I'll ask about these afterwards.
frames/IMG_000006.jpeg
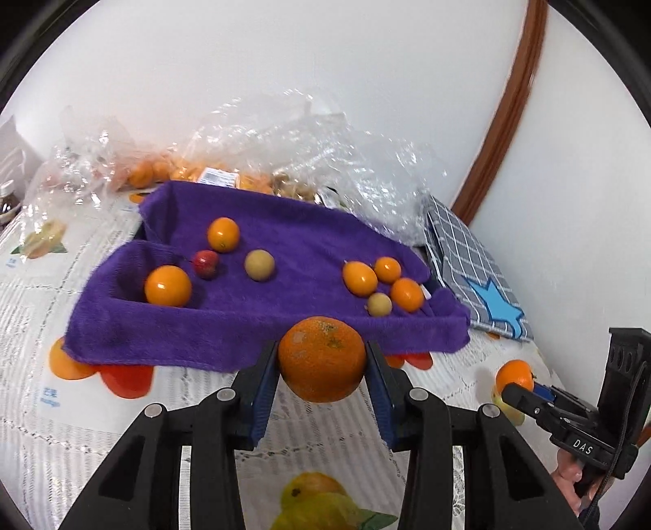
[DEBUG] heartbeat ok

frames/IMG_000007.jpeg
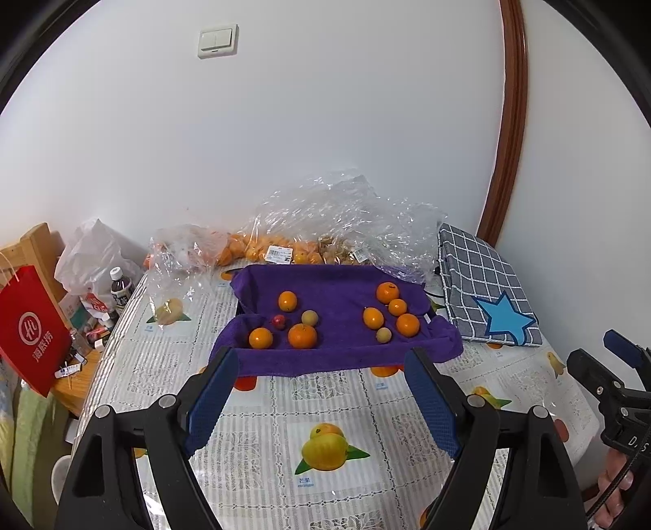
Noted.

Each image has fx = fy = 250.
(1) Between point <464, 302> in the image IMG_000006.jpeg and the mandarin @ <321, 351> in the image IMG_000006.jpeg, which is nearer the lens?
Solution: mandarin @ <321, 351> in the image IMG_000006.jpeg
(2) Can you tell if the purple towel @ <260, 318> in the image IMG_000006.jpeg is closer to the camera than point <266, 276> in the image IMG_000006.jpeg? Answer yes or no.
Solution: yes
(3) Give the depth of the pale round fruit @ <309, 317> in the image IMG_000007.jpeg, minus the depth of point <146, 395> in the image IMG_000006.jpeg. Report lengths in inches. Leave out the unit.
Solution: 11
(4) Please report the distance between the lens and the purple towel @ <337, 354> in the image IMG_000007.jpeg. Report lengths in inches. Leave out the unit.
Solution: 13
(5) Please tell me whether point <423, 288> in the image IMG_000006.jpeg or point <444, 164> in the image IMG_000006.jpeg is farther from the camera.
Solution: point <444, 164> in the image IMG_000006.jpeg
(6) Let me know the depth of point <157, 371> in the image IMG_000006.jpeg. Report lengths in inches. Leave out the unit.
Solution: 5
